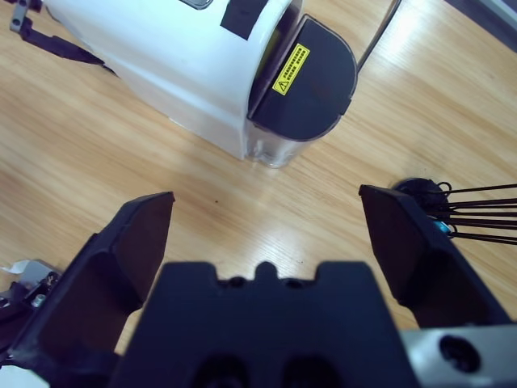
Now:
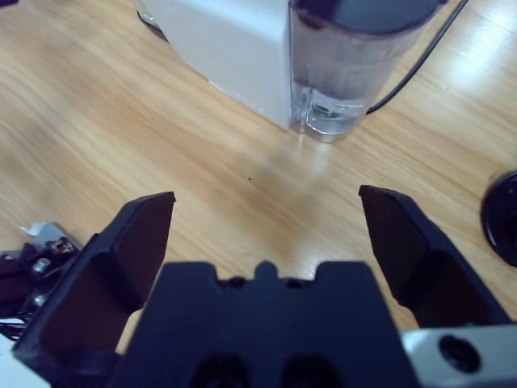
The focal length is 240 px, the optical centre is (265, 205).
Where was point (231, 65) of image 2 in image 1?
[195, 121]
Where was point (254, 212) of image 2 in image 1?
[223, 228]
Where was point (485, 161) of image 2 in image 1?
[384, 174]
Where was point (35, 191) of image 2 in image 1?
[9, 232]
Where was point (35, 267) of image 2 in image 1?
[34, 303]
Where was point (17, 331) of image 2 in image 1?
hidden
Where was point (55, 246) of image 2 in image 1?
[49, 283]
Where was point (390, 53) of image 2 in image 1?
[311, 142]
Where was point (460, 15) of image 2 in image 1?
[367, 58]
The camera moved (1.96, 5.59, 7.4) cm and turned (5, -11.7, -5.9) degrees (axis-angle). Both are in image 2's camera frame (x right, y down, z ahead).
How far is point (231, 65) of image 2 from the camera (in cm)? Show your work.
In image 1: (195, 121)
Lens distortion: small
Without the rotation = (195, 121) rotated by (-5, 11.7, 5.9) degrees = (254, 142)
Disparity in y = 142 - 65 = 77 px
Pixels from centre = 142 - 205 = -63 px
Depth = (focal length × move down - pixels from centre × move ahead) / disparity = (240 × 5.59 - (-63) × 7.4) / 77 = (1341.6 - (-466.2)) / 77 = 1807.8 / 77 = 23.5 cm
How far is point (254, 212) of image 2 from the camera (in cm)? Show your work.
In image 1: (223, 228)
Lens distortion: small
Without the rotation = (223, 228) rotated by (-5, 11.7, 5.9) degrees = (269, 247)
Disparity in y = 247 - 212 = 35 px
Pixels from centre = 247 - 205 = 42 px
Depth = (focal length × move down - pixels from centre × move ahead) / disparity = (240 × 5.59 - 42 × 7.4) / 35 = (1341.6 - 310.8) / 35 = 1030.8 / 35 = 29.5 cm
